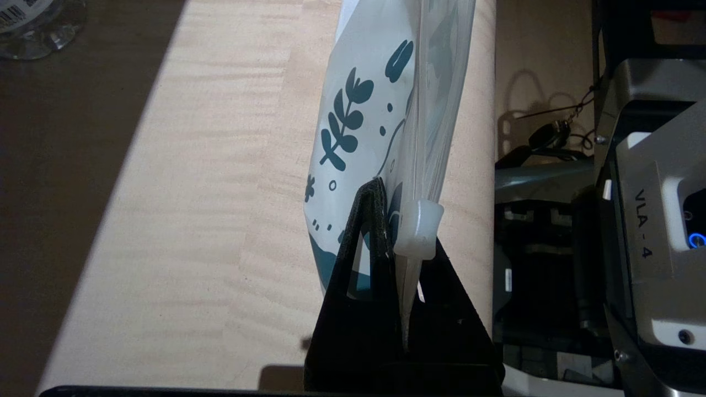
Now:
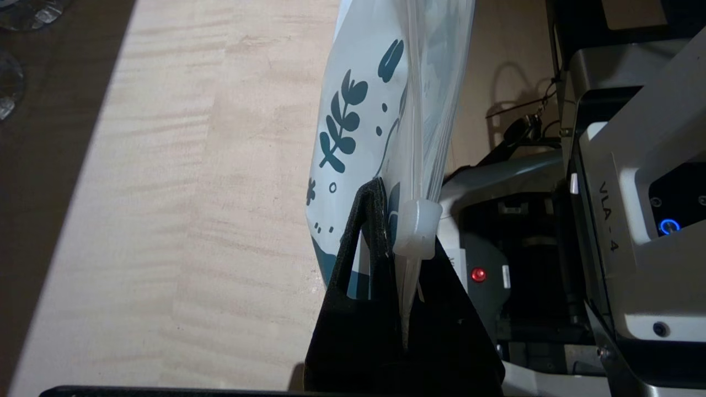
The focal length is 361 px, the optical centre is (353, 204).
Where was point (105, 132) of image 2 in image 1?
[172, 73]
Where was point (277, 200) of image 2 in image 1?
hidden
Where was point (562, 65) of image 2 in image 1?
[605, 74]
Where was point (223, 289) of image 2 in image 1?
[295, 243]
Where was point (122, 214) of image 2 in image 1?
[188, 158]
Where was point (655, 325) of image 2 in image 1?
[680, 332]
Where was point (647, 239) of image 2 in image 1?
[686, 247]
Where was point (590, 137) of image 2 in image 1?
[630, 145]
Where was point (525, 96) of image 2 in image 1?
[537, 106]
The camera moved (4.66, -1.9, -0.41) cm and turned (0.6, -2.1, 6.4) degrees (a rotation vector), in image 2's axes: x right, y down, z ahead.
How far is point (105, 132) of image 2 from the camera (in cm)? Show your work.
In image 1: (172, 73)
Lens distortion: small
Without the rotation = (172, 73) rotated by (-0.6, 2.1, -6.4) degrees = (176, 99)
Parallax in x = 176 - 105 = 71 px
Pixels from centre = 176 - 353 = -177 px
Depth = (focal length · move right - pixels from centre · move ahead) / parallax = (361 · 4.66 - (-177) · (-0.41)) / 71 = (1682.26 - 72.57) / 71 = 1609.69 / 71 = 22.7 cm
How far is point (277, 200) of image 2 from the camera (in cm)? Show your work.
In image 1: hidden, so can't triangulate
Depth by eye ≈ 19.6 cm
